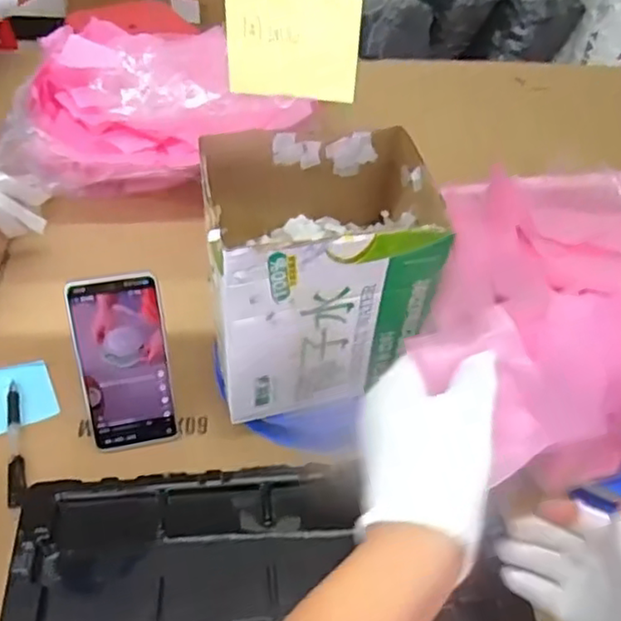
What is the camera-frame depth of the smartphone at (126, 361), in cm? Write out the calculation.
Edge pixels: (108, 278), (134, 447)
Actual span across the line of sight ≈ 15.5 cm
Apparent span = sqrt((134 - 108)^2 + (447 - 278)^2) = 171 px
Focal length ≈ 650 px
Distance = focal length * actual span / apparent span = 650 * 15.5 / 171 = 58.9 cm
